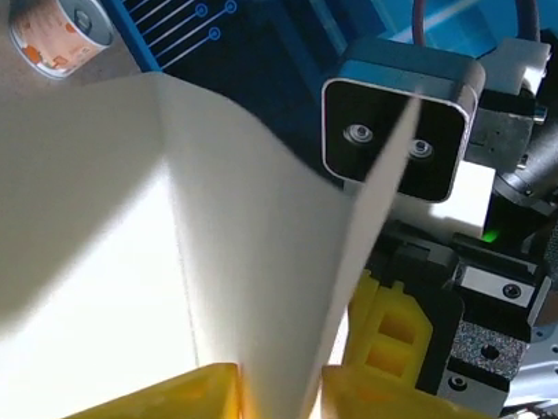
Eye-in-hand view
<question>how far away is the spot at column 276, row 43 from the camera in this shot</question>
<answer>about 73.1 centimeters</answer>
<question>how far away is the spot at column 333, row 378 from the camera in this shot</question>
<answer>about 8.4 centimeters</answer>
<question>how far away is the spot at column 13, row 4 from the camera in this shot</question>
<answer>about 51.7 centimeters</answer>
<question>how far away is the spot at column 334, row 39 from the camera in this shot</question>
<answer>about 71.5 centimeters</answer>
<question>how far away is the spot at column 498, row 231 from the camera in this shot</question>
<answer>about 27.3 centimeters</answer>
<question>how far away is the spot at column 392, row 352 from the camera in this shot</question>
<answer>about 15.4 centimeters</answer>
